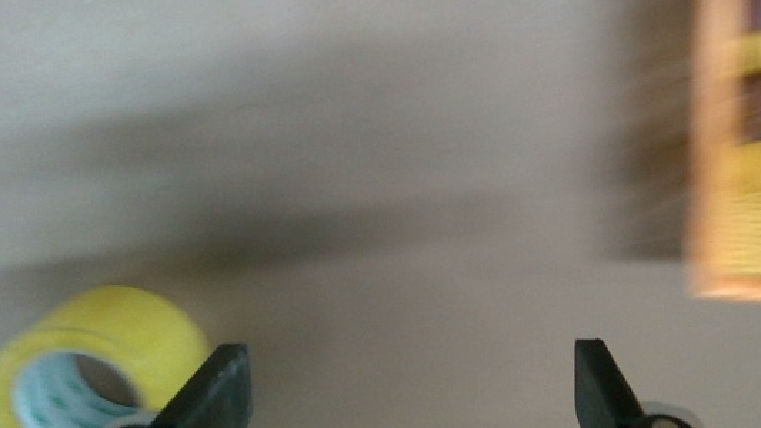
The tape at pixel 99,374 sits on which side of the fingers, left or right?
left
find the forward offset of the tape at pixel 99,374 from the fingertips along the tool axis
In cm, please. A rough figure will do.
16
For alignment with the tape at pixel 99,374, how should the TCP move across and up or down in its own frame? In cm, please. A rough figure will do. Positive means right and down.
[-20, 10]
